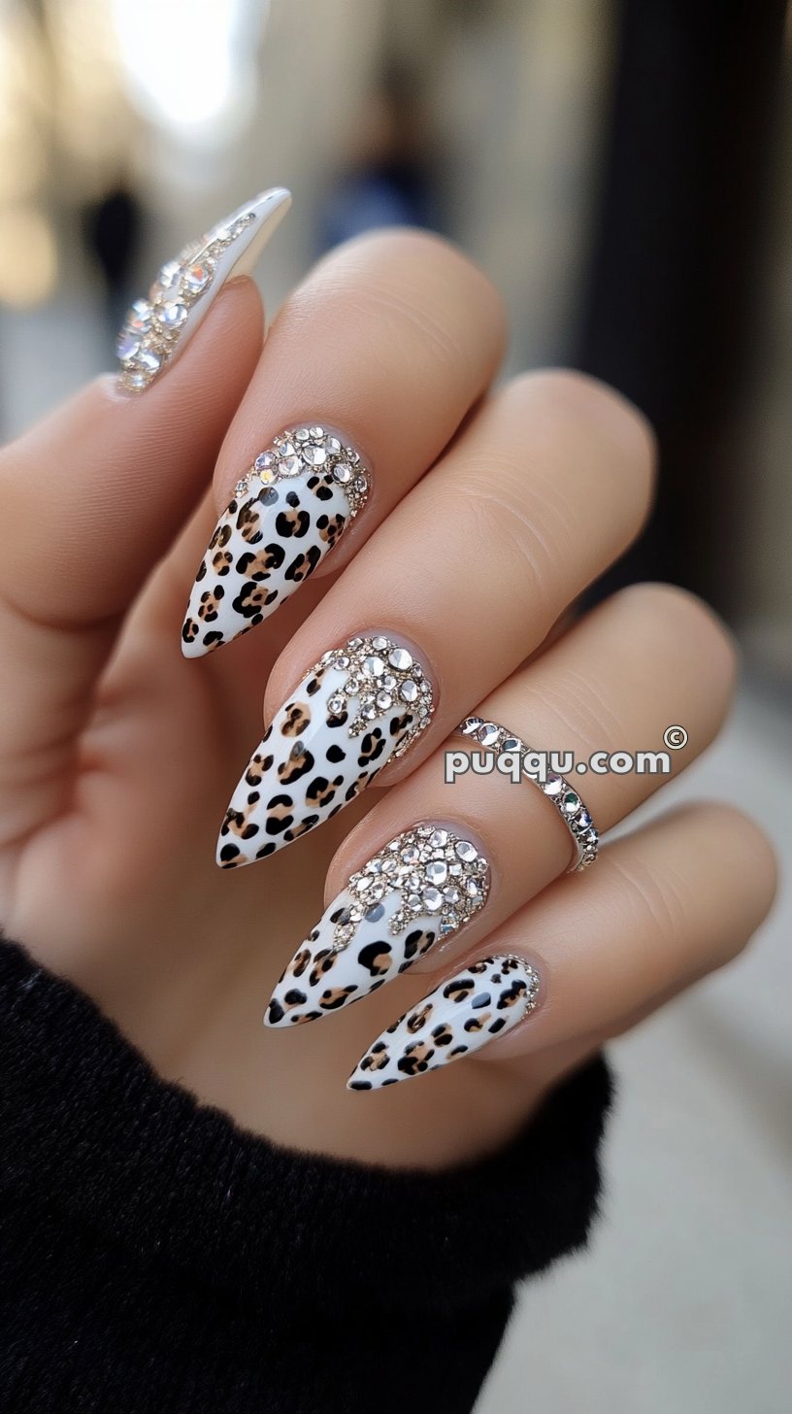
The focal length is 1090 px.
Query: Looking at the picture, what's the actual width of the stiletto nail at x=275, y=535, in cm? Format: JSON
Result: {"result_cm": 1.0}
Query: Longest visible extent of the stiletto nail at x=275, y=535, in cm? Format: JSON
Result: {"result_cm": 2.5}
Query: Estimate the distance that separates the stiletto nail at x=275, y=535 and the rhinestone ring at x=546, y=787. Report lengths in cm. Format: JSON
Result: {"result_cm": 3.5}
